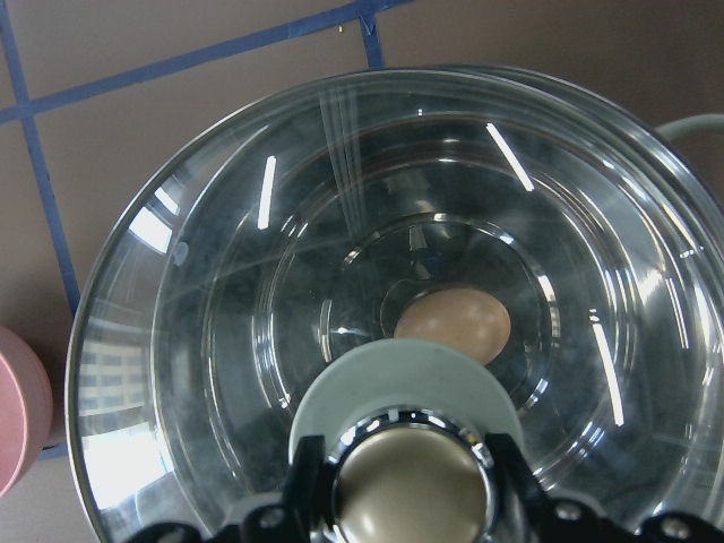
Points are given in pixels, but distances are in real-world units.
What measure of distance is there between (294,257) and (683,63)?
0.26 meters

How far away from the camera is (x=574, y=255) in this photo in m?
0.26

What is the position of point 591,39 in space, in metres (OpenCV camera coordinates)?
(0.133, -0.138, 0.313)

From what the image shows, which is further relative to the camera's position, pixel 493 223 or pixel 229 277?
pixel 493 223

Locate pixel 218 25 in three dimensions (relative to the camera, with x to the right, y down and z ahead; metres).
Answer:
(-0.097, -0.157, 0.338)

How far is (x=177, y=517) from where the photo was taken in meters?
0.21

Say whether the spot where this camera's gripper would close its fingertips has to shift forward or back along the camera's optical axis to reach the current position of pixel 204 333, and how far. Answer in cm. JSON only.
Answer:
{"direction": "forward", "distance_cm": 7.7}

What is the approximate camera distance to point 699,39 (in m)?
0.31

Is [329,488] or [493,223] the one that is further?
[493,223]

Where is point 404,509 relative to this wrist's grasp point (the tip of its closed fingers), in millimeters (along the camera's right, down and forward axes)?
(-2, 2, -27)

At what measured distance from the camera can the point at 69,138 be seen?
1.168 feet

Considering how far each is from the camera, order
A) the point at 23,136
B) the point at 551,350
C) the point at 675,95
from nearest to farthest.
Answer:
the point at 551,350
the point at 675,95
the point at 23,136

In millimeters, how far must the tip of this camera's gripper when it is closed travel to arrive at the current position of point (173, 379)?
116

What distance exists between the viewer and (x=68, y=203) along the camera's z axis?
35.9 cm

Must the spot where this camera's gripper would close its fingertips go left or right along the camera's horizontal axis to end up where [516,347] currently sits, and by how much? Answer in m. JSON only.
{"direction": "right", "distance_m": 0.065}

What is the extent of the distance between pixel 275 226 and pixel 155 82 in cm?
17.2

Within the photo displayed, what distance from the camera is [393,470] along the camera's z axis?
5.32 inches

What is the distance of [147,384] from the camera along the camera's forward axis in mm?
216

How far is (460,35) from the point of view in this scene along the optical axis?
1.056 feet

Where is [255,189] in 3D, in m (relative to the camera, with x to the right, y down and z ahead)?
(-0.048, -0.033, 0.222)

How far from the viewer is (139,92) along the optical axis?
1.141 ft

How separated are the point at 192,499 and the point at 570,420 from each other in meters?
0.18

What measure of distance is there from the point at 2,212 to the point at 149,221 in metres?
0.24

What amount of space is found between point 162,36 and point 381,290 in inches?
8.83

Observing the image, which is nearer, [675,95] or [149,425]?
[149,425]

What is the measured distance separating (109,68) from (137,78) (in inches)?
0.84

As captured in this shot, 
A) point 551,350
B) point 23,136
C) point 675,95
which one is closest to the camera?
point 551,350
